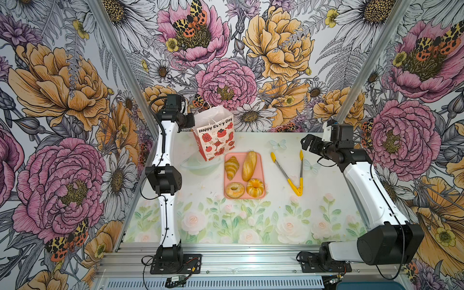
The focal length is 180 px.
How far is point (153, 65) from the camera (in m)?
0.921
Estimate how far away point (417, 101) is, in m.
0.683
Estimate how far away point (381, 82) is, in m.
0.857
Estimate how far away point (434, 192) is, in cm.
62.7
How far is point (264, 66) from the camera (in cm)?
93.1
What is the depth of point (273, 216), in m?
0.885
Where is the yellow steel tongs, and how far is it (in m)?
(299, 191), 0.945 m
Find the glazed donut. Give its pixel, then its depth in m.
(233, 190), 0.933 m
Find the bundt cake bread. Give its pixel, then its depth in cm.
(255, 187), 94.4 cm
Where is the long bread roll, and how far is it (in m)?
(250, 160), 1.043 m
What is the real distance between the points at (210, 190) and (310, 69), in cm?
81.5
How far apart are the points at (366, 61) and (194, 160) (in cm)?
103.9
